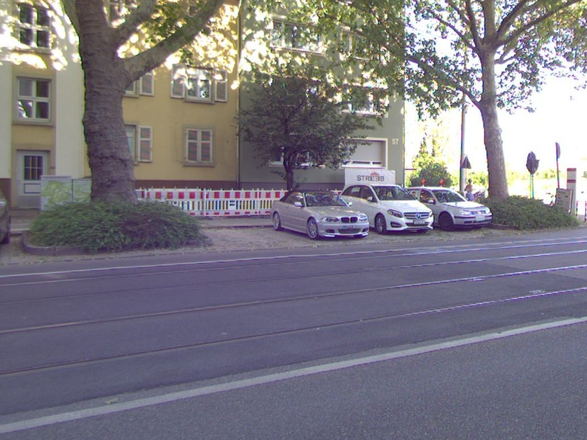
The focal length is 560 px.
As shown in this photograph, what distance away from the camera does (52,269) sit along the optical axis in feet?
31.5

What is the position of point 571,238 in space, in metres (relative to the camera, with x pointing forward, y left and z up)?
(13.33, -6.98, -0.49)

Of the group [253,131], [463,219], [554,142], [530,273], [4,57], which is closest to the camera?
[530,273]

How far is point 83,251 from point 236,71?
56.3 ft

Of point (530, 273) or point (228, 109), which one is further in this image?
point (228, 109)

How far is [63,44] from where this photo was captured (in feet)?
82.2

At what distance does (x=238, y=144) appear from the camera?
92.8 ft

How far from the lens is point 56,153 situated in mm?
25266

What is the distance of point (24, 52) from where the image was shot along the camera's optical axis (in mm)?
24578

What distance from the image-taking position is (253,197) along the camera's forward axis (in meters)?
22.4

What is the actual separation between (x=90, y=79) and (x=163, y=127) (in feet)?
41.0

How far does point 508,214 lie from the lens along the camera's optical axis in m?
19.1

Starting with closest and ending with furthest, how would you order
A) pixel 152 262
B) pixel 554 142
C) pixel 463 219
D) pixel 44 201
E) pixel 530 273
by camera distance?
pixel 530 273, pixel 152 262, pixel 44 201, pixel 463 219, pixel 554 142

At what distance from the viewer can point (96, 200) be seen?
1451 centimetres

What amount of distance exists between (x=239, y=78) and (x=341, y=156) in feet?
20.6

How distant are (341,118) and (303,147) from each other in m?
2.31

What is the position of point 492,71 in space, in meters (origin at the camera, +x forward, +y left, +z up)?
(25.12, -9.38, 6.75)

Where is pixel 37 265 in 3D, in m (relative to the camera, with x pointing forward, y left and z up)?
(10.34, 4.27, -0.71)

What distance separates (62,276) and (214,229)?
8.18 meters

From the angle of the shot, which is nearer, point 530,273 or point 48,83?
point 530,273

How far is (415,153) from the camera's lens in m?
66.7

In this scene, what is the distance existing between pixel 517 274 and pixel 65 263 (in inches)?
298

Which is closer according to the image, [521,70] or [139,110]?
[521,70]
